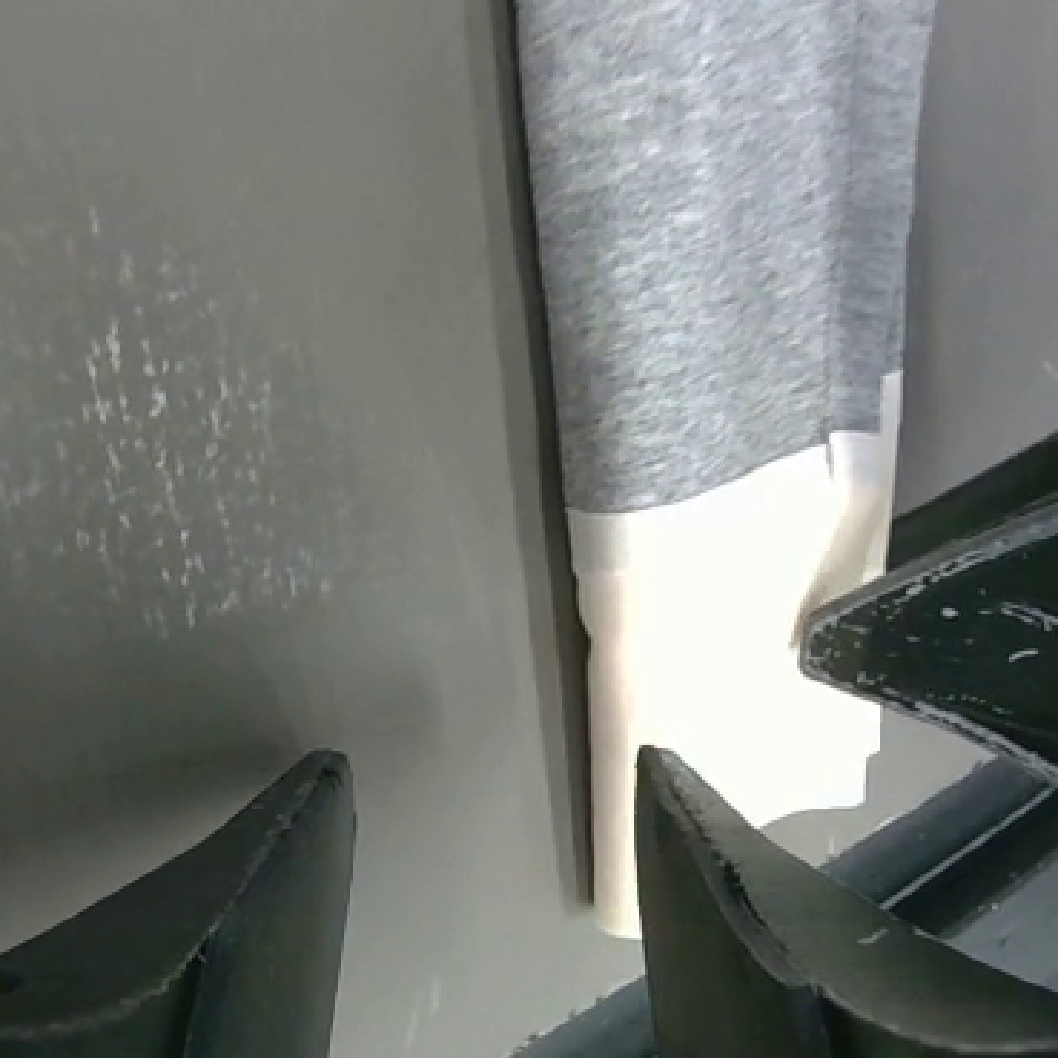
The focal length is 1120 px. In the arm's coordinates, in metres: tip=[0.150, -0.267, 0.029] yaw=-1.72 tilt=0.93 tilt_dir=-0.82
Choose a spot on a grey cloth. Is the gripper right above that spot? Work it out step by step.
Grey cloth: at (718, 87)
Where the gripper would land: (406, 745)
Error right in the picture ≈ 0.041 m
Error up in the picture ≈ 0.092 m
Picture right, in the arm's axes = (cos(yaw), sin(yaw)) = (cos(-1.72), sin(-1.72)) = (-0.149, -0.989)
Picture up, in the arm's axes = (-sin(yaw), cos(yaw)) = (0.989, -0.149)
Move = error right · picture right + error up · picture up = 0.041 · (-0.149, -0.989) + 0.092 · (0.989, -0.149) = (0.085, -0.054) m
Goal = tip + move = (0.150, -0.267) + (0.085, -0.054) = (0.235, -0.321) m
Distance to move = √(0.085² + (-0.054)²) = 0.101 m
Lined up (within 0.02 m)? 0.101 ≥ 0.02, so no
